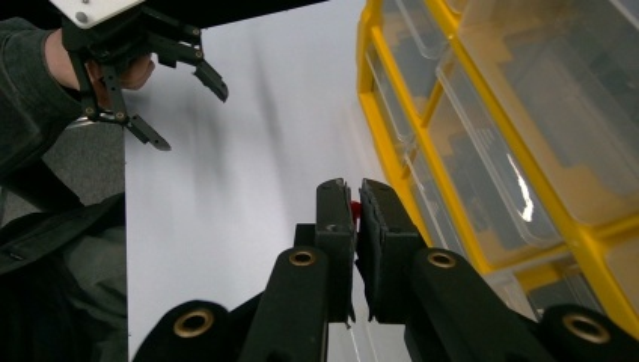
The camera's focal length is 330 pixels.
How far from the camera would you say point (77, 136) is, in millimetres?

1250 millimetres

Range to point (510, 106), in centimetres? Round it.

15 centimetres

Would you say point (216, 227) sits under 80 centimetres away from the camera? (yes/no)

Yes

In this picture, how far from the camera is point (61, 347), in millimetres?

377 millimetres

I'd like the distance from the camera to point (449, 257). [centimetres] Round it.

7 centimetres

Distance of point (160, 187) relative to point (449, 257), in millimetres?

387 millimetres

